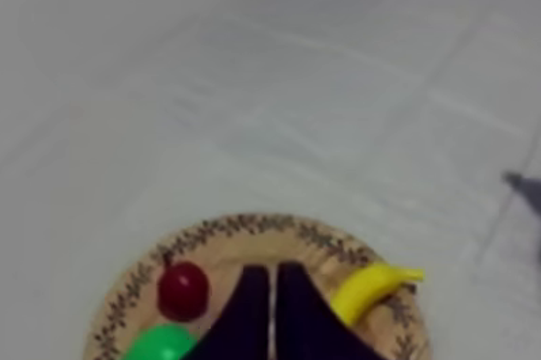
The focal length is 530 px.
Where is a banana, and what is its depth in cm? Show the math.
Position in the image: (373, 290)
Opposite edges: (363, 268), (383, 299)
Size in pixels = √((383 − 363)² + (299 − 268)²) = 37 px
Real size ≈ 3.6 cm
Distance = focal length × real size ÷ size in pixels = 530 × 3.6 ÷ 37 = 51.6 cm
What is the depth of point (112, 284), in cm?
55.1
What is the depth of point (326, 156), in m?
0.644
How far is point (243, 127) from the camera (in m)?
0.694
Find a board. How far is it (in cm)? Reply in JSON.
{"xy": [257, 224], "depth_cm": 58.7}
